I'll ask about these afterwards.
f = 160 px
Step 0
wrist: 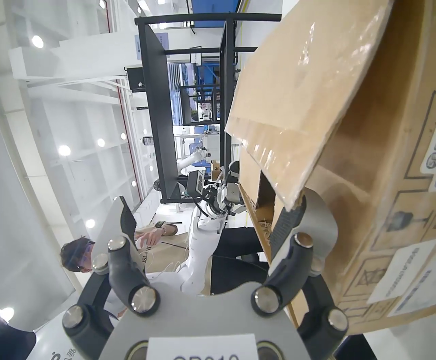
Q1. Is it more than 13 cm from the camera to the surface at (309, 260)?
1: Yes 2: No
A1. 2

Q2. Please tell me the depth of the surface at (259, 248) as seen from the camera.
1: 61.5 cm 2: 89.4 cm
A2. 2

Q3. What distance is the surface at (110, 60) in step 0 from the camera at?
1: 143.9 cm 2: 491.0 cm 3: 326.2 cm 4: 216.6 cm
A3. 3

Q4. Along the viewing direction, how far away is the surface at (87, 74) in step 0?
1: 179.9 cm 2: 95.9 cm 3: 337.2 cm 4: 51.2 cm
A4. 3

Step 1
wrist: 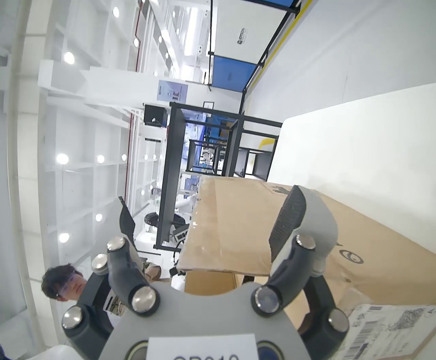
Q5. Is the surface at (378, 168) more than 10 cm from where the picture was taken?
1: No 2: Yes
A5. 2

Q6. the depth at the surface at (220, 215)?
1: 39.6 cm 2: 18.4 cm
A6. 2

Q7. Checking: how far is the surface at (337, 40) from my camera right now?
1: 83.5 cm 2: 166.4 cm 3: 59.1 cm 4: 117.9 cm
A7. 4

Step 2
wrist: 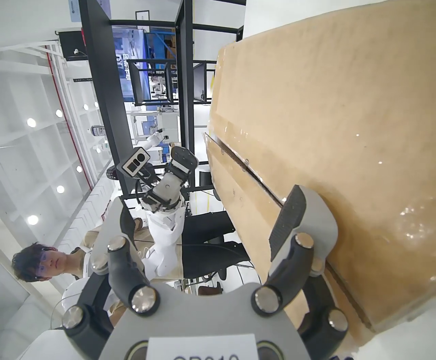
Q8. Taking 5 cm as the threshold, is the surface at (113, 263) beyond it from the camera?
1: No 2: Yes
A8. 2

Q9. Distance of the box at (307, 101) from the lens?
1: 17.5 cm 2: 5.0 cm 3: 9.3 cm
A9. 3

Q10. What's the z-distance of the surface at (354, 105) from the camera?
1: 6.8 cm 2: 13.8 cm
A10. 1

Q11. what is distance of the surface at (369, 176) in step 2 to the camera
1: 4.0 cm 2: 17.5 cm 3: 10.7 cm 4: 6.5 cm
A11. 4

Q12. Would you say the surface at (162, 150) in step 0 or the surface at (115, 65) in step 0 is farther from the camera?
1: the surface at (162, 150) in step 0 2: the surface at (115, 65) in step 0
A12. 2

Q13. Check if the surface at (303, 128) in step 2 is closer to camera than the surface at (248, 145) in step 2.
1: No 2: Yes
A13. 2

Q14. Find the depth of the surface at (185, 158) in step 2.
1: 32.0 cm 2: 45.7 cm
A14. 1

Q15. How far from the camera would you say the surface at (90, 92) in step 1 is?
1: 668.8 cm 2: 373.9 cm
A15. 2

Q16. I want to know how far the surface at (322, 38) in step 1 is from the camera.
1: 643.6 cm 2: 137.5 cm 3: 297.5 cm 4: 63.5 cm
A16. 2

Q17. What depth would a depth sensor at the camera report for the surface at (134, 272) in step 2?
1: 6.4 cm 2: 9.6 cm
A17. 1

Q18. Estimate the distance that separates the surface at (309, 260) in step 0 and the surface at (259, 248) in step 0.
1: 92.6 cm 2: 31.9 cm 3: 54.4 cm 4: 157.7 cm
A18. 1

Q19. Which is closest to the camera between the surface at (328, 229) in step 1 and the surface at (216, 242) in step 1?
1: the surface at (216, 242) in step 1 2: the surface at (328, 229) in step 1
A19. 2

